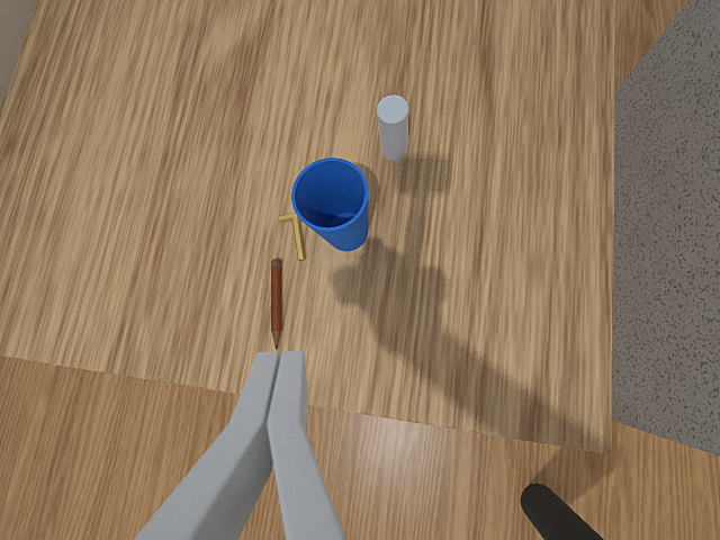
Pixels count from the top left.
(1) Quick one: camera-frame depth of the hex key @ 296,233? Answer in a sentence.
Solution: Measured from the camera, the hex key @ 296,233 is 445 mm away.
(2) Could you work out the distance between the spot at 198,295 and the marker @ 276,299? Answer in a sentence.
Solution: Measured point to point, the spot at 198,295 and the marker @ 276,299 are 99 mm apart.
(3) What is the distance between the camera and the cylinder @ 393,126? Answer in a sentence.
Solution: From where the picture was taken, the cylinder @ 393,126 is about 389 mm away.
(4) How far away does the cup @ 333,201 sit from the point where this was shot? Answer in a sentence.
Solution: The cup @ 333,201 is at a depth of 418 mm.
